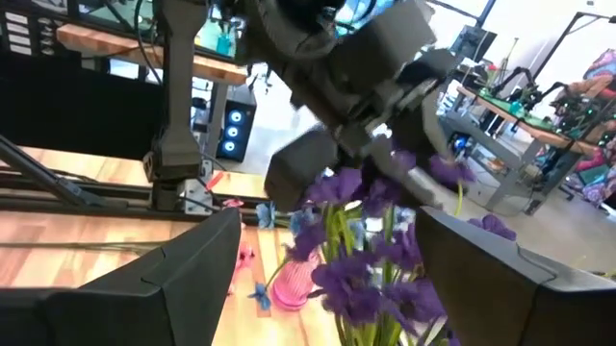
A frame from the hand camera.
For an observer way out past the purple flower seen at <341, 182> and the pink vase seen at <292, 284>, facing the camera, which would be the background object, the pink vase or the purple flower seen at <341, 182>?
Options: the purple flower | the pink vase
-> the purple flower
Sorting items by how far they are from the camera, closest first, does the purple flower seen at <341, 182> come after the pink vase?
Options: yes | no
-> no
